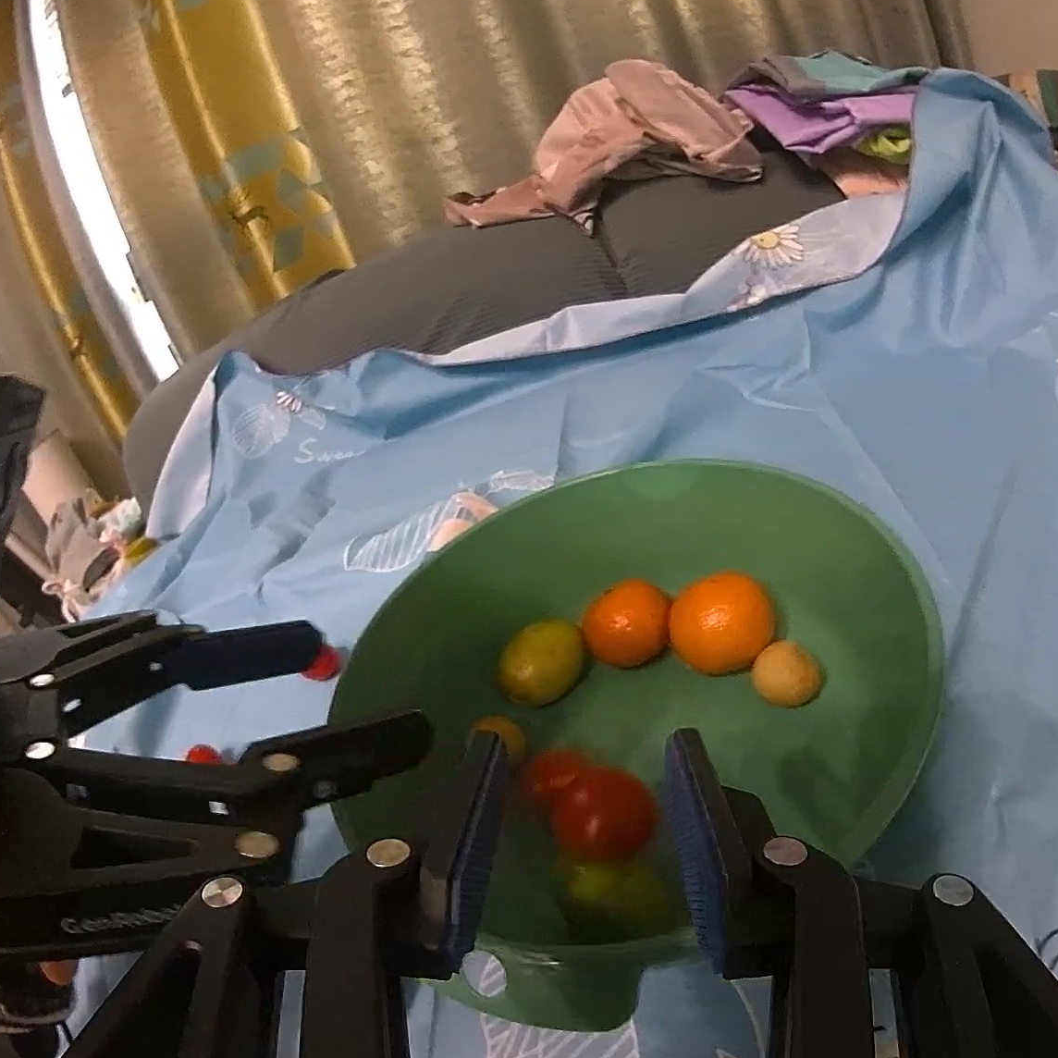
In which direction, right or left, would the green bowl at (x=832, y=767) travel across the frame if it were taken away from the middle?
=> right
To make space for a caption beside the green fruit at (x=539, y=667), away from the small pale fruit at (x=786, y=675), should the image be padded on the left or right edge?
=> left
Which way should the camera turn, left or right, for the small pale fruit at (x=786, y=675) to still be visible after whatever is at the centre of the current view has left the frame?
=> right
